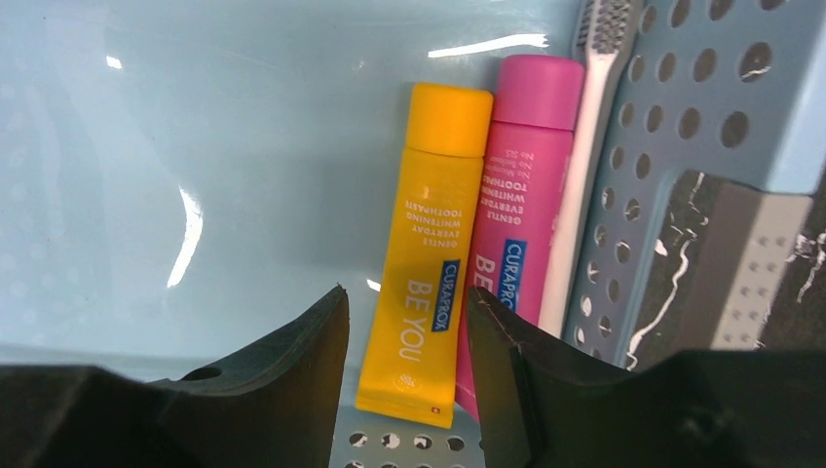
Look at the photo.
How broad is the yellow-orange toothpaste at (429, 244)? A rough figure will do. About 3 cm.
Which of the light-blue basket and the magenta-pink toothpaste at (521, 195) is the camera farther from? The light-blue basket.
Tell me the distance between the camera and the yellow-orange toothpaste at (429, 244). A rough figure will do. About 15 cm.
